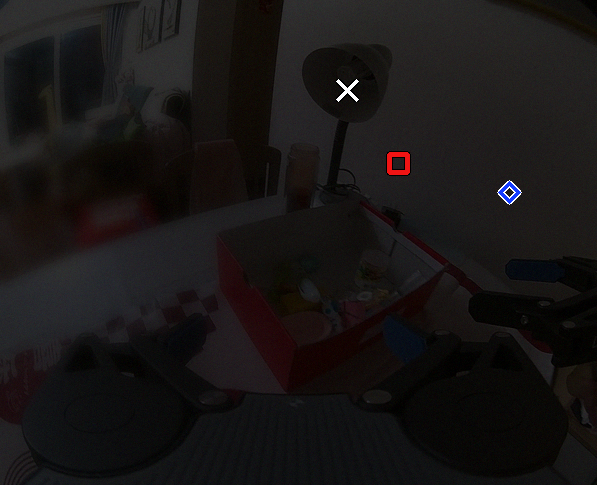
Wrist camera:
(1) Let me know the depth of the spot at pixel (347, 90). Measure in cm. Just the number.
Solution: 40.5
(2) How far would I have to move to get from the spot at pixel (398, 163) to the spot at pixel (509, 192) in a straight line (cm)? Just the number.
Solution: 32.3
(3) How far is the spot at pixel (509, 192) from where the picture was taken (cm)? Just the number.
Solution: 49.3
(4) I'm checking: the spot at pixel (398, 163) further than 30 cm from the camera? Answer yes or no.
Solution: Yes.
